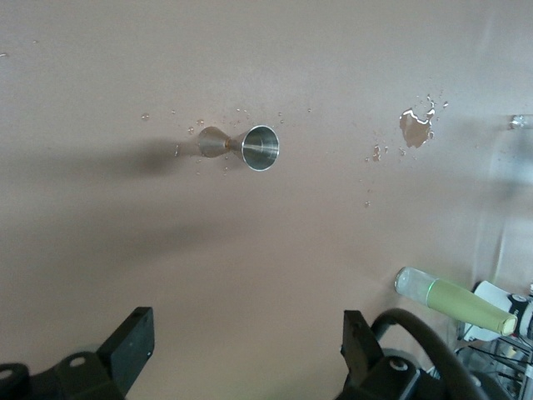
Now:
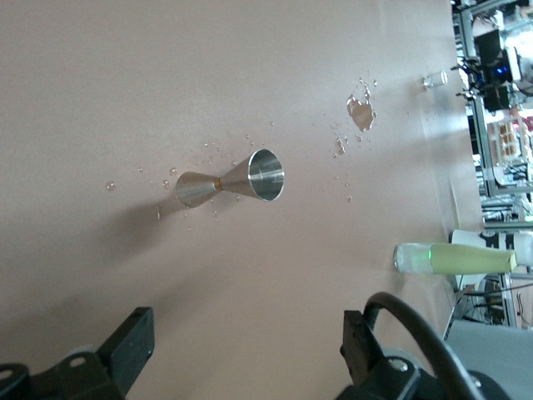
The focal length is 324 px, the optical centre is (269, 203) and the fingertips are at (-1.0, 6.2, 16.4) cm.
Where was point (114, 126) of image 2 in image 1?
[163, 70]
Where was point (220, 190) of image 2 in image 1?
[228, 149]
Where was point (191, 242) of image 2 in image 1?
[197, 185]
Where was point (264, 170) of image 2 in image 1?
[265, 144]
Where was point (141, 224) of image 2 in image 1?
[159, 154]
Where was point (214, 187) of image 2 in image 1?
[224, 146]
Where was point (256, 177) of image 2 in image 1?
[256, 147]
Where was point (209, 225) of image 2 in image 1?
[217, 176]
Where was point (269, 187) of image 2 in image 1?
[263, 160]
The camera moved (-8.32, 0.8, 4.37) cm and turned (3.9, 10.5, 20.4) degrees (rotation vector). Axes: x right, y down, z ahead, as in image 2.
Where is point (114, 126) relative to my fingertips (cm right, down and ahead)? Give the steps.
In image 1: (163, 70)
Lens distortion: small
Without the rotation = (163, 70) rotated by (-3.9, -10.5, -20.4) degrees = (56, 142)
Disparity in x = 56 - 114 = -58 px
Pixels from centre = 56 - 269 = -213 px
Depth = (focal length * move right - pixels from centre * move ahead) / disparity = (324 * (-8.32) - (-213) * 4.37) / (-58) = (-2695.68 - (-930.81)) / (-58) = -1764.87 / (-58) = 30.4 cm
Right of the camera = (x - centre x) * depth / focal length = (114 - 269) * 30.4 / 324 = -14.5 cm
Down from the camera = (y - centre y) * depth / focal length = (126 - 203) * 30.4 / 324 = -7.2 cm
From the fingertips = (right, down, depth) - fingertips = (-14.5, -7.2, 30.4) - (-1.0, 6.2, 16.4) = (-13.5, -13.4, 14.0) cm
If I closed now, would that point be between the fingertips? no
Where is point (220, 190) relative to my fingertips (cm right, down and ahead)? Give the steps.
In image 1: (228, 149)
Lens distortion: small
Without the rotation = (228, 149) rotated by (-3.9, -10.5, -20.4) degrees = (154, 198)
Disparity in x = 154 - 220 = -66 px
Pixels from centre = 154 - 269 = -115 px
Depth = (focal length * move right - pixels from centre * move ahead) / disparity = (324 * (-8.32) - (-115) * 4.37) / (-66) = (-2695.68 - (-502.55)) / (-66) = -2193.13 / (-66) = 33.2 cm
Right of the camera = (x - centre x) * depth / focal length = (220 - 269) * 33.2 / 324 = -5.0 cm
Down from the camera = (y - centre y) * depth / focal length = (190 - 203) * 33.2 / 324 = -1.3 cm
From the fingertips = (right, down, depth) - fingertips = (-5.0, -1.3, 33.2) - (-1.0, 6.2, 16.4) = (-4.0, -7.5, 16.8) cm
If I closed now, would that point be between the fingertips? no
